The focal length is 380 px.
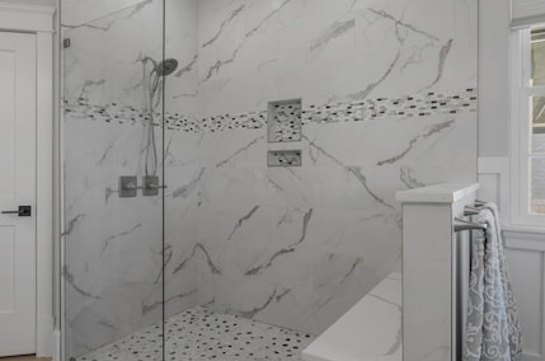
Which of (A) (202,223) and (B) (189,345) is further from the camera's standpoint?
(A) (202,223)

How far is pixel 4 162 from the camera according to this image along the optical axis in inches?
92.6

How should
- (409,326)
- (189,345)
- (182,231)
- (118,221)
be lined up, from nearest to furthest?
(409,326)
(118,221)
(189,345)
(182,231)

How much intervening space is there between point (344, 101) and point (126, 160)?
1455 mm

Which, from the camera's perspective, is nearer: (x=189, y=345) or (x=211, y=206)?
(x=189, y=345)

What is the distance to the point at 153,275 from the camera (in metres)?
2.07

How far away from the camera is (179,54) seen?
3.12 m

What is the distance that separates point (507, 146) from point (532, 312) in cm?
89

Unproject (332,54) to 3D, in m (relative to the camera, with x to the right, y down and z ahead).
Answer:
(0.41, -0.87, 2.62)

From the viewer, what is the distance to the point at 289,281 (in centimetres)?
287

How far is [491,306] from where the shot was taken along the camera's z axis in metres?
1.24

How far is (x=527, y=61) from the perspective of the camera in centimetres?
213

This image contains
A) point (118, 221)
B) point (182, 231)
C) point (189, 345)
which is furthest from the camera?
point (182, 231)

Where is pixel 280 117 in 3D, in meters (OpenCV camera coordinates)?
(0.06, -0.49, 2.95)

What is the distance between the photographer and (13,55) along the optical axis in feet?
7.70

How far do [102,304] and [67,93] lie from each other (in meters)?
1.28

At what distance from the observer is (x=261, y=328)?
2899 mm

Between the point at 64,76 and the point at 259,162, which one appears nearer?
the point at 64,76

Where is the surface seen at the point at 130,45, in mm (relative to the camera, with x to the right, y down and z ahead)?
(-777, -738, 2042)

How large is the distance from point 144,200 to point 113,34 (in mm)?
949

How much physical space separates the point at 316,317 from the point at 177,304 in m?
1.14

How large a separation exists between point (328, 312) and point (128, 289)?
138 cm

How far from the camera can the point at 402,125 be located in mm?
2385
